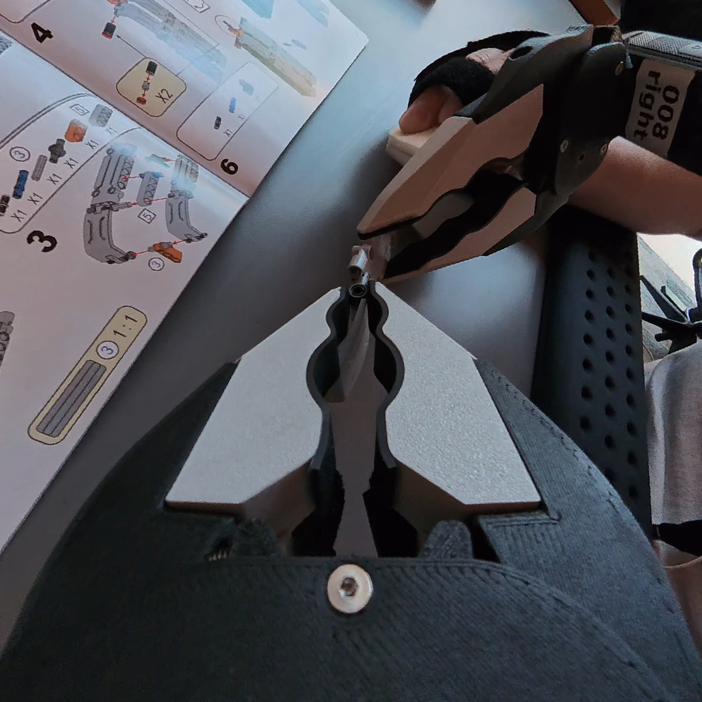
Is the point at (596, 124) nearer the camera than the point at (488, 494) is?
1: Yes
2: No
-> 2
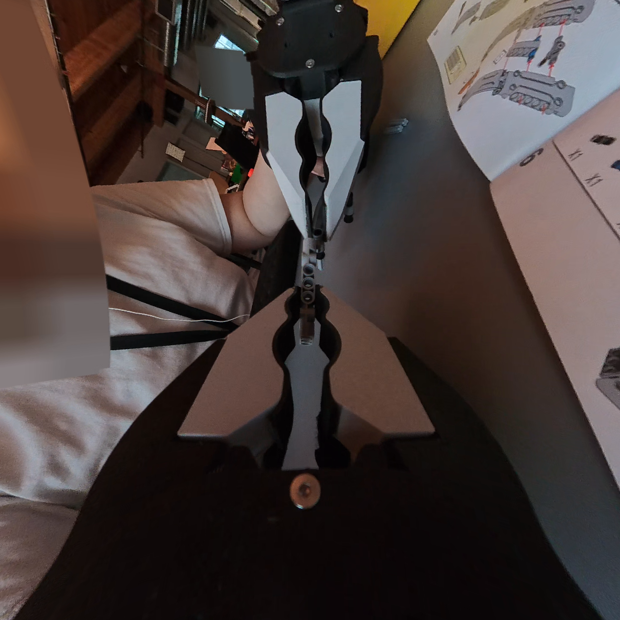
Is the point at (70, 495) nearer the camera than the point at (418, 315) is?
1: No
2: Yes
-> 1
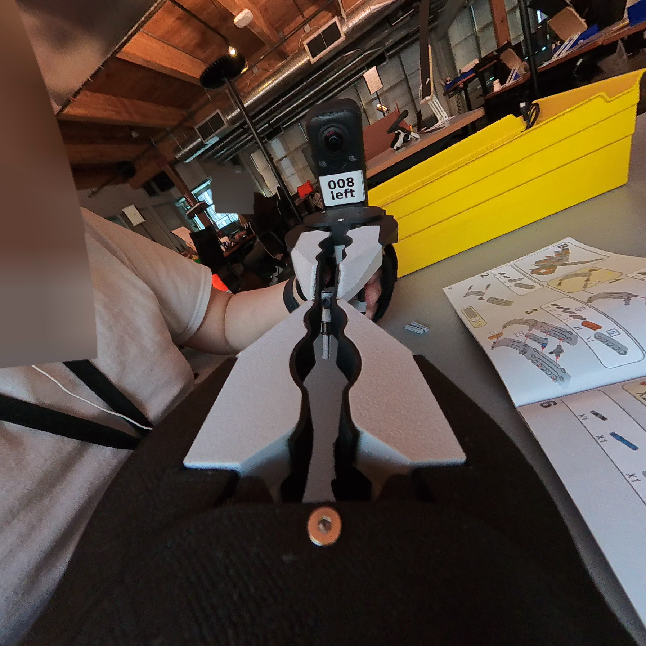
Is the point at (184, 70) nearer the camera than the point at (623, 309) is?
1: No
2: Yes
-> 1
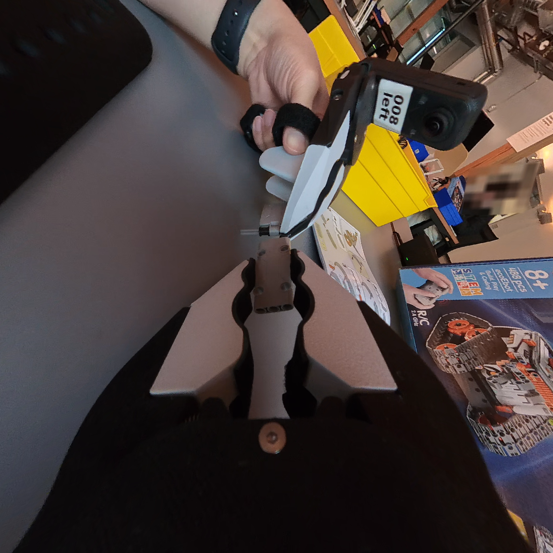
Is the point at (352, 368) nearer the camera than the point at (117, 330) is?
1: No
2: Yes
-> 2
